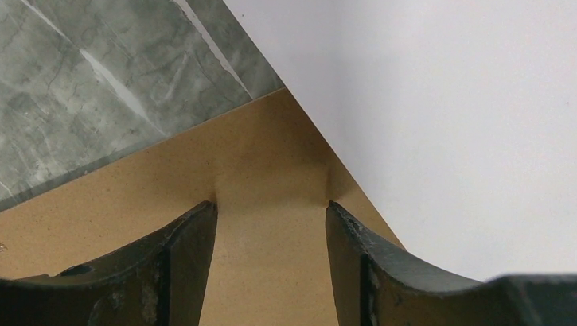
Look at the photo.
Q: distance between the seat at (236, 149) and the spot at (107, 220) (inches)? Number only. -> Can't see any seat.
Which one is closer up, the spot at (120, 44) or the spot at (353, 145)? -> spot at (120, 44)
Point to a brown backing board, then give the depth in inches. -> (265, 164), 5.9 inches
